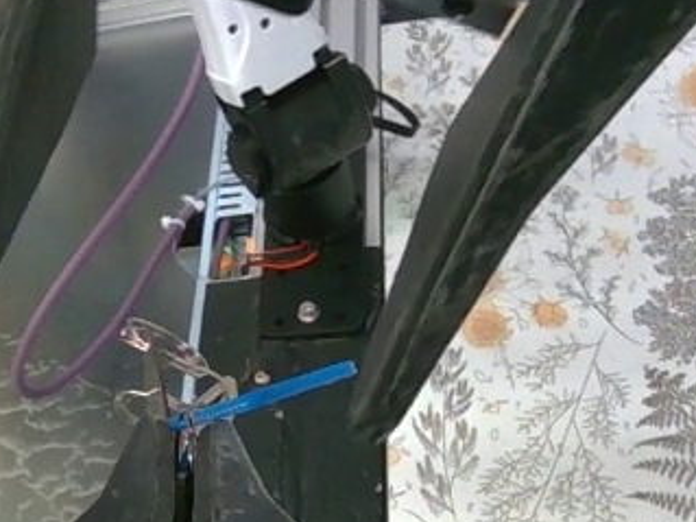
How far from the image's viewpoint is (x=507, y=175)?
131 millimetres

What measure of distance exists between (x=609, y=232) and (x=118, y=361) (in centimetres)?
33.3

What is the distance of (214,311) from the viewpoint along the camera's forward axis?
646mm

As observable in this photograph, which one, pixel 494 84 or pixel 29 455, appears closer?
pixel 494 84

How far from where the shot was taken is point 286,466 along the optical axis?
1.877 ft

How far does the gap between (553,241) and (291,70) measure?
212mm

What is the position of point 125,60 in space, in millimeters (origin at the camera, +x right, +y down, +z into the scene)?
(-200, -179, 833)

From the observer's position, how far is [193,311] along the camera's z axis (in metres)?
0.650

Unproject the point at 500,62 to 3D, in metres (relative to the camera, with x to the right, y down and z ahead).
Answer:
(0.021, -0.029, 0.144)

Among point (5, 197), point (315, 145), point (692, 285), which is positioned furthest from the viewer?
point (692, 285)

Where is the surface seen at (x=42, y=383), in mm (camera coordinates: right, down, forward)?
(-214, 85, 634)

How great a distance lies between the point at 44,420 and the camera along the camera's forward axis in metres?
0.615

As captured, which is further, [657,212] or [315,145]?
[657,212]

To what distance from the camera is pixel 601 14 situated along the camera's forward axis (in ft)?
0.414

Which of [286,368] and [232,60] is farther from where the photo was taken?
[286,368]

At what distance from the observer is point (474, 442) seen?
564 millimetres

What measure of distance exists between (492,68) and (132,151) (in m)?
0.643

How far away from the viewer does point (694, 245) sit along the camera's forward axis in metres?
0.623

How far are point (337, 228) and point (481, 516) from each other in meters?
0.219

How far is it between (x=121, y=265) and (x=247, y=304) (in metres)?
0.111

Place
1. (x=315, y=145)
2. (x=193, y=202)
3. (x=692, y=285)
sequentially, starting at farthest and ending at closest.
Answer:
(x=193, y=202) → (x=692, y=285) → (x=315, y=145)

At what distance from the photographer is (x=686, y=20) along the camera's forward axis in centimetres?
12.8

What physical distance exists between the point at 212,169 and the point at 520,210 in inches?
24.14
